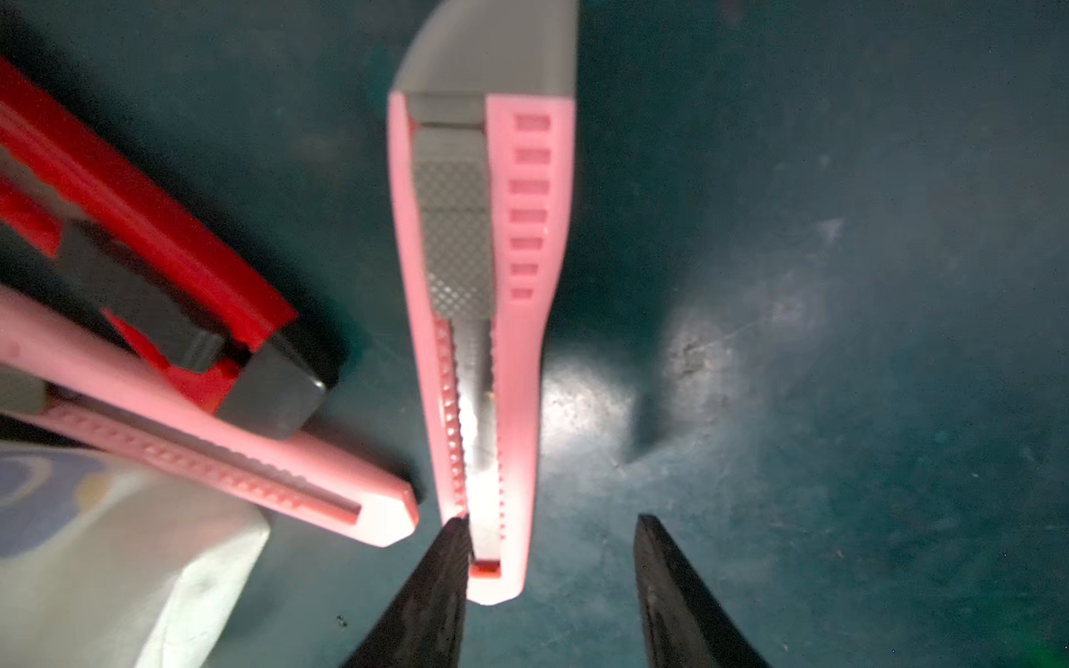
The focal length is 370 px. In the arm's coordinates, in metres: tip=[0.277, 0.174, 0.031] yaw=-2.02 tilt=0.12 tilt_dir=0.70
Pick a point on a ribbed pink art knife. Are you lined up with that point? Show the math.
Ribbed pink art knife: at (524, 231)
Spot straight below the gripper: (549, 474)
Offset right in the image: about -0.005 m
Offset up in the image: about 0.071 m
Image right, in the arm's axes = (cos(yaw), sin(yaw)) = (cos(-2.02), sin(-2.02)) = (-0.434, -0.901)
Image up, in the arm's axes = (-sin(yaw), cos(yaw)) = (0.901, -0.434)
Move = offset right * image right + offset up * image up = -0.005 * (-0.434, -0.901) + 0.071 * (0.901, -0.434) = (0.066, -0.026) m
New position = tip + move = (0.277, 0.174) + (0.066, -0.026) = (0.343, 0.148) m
Length of the move = sqrt(0.066^2 + (-0.026)^2) = 0.071 m
Lined up (within 0.02 m)? 0.071 >= 0.02, so no
